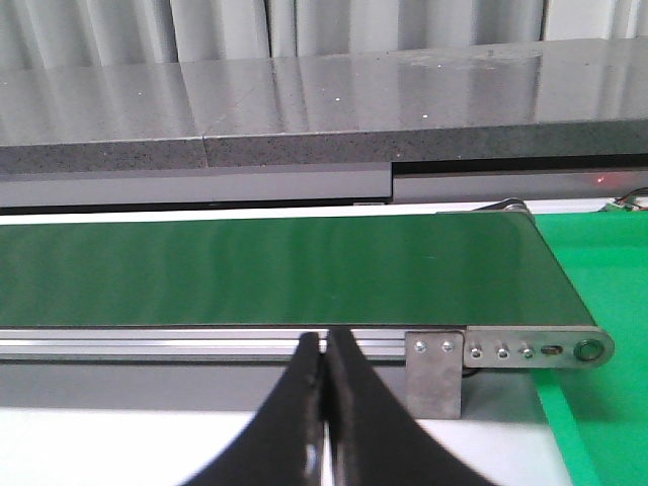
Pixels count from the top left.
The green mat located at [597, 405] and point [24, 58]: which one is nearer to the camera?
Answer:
The nearer one is the green mat located at [597, 405].
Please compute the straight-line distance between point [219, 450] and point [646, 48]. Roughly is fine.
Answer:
I'd say 40 inches.
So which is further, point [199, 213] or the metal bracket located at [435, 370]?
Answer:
Point [199, 213] is the farther one.
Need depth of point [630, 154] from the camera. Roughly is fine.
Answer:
Roughly 23 inches from the viewpoint.
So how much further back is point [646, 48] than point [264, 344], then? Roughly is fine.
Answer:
By about 24 inches.
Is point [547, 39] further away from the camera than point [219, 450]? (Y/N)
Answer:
Y
